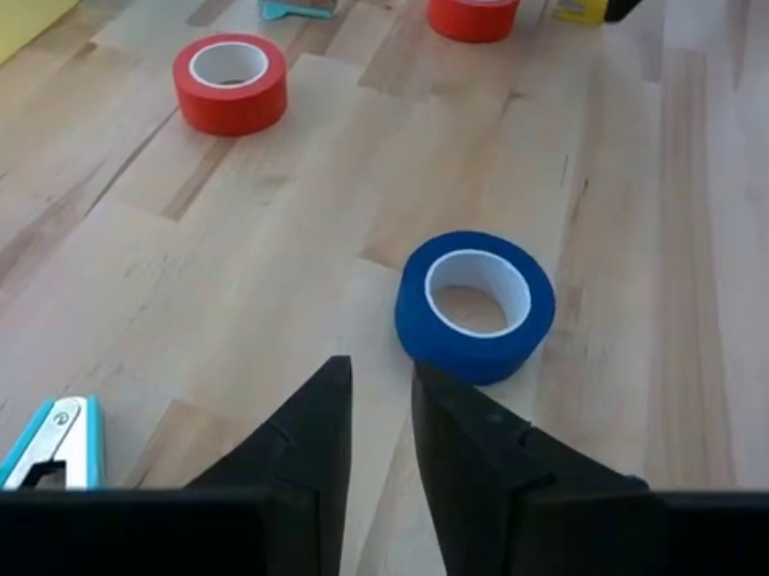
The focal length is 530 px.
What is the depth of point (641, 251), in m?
0.25
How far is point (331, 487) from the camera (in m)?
0.07
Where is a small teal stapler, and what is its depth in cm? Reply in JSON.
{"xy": [59, 447], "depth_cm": 18.2}
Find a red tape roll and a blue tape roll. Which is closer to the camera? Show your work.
Red tape roll: pixel (230, 65), depth ≈ 30.4 cm
Blue tape roll: pixel (465, 259), depth ≈ 22.2 cm
Comparison: 22.2 < 30.4
Closer to the camera: blue tape roll
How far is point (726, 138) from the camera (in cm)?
30.1
